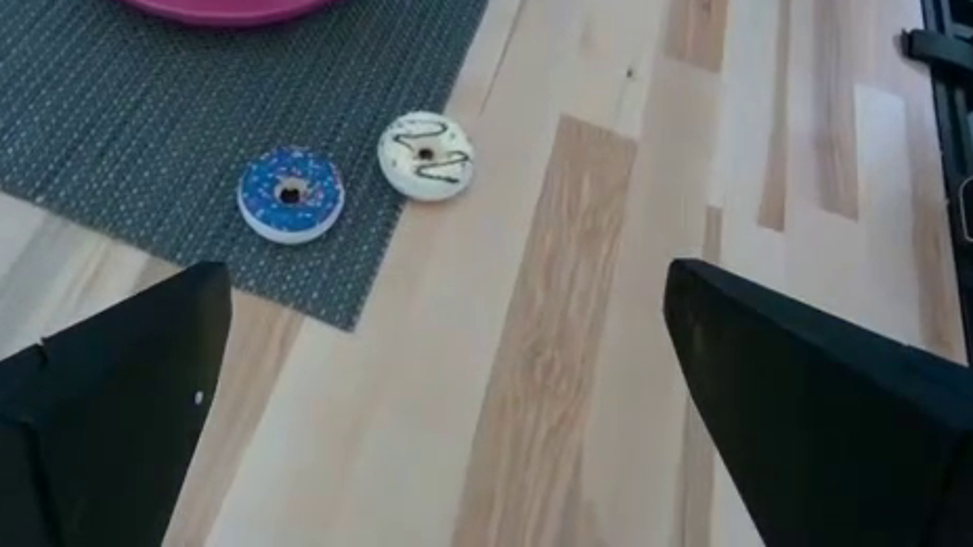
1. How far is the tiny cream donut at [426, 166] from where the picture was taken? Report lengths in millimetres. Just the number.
336
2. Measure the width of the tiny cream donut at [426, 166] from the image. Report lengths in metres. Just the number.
0.048
